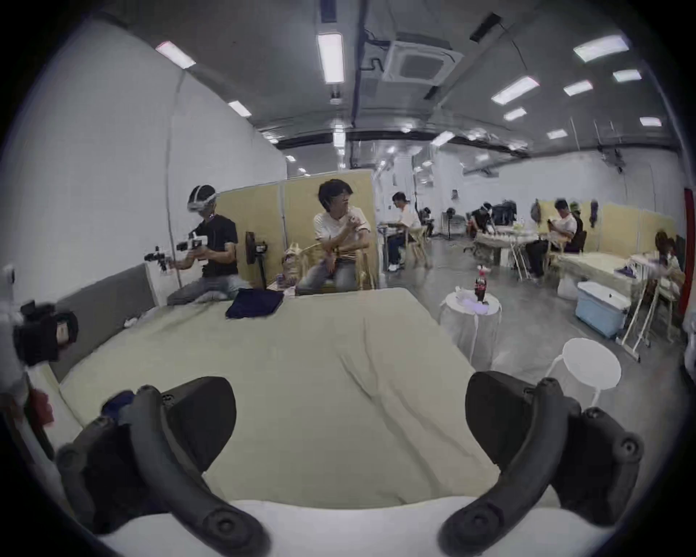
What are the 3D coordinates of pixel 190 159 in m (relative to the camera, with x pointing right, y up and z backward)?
(-1.822, 1.375, -1.655)

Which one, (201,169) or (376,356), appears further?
(201,169)

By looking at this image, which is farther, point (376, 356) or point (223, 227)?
point (223, 227)

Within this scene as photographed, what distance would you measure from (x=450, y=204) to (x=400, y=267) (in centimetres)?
510.2

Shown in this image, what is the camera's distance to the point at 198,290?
1.389m

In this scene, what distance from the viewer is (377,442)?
1.143 feet

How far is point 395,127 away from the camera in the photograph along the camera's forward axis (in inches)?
230.57

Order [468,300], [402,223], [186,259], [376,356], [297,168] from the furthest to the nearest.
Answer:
1. [297,168]
2. [402,223]
3. [186,259]
4. [468,300]
5. [376,356]

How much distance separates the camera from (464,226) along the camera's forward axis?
22.519 ft

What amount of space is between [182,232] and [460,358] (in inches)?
98.55

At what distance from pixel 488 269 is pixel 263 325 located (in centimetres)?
336.5

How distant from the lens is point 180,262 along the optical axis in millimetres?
1296

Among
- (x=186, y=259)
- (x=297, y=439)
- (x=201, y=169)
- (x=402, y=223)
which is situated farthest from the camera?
(x=402, y=223)

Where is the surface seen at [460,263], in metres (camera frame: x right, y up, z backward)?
(2.134, 0.286, -3.530)

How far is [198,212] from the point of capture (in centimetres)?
126.6

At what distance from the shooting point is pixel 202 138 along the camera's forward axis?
70.03 inches

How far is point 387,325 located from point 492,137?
949.8cm

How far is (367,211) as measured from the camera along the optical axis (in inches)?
78.71

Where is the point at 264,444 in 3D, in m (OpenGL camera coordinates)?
(-0.189, -0.374, -0.342)

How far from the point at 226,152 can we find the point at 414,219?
3186 mm

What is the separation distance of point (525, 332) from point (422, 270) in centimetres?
217.6

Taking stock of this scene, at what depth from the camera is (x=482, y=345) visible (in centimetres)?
93.5

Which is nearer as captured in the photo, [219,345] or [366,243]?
[219,345]
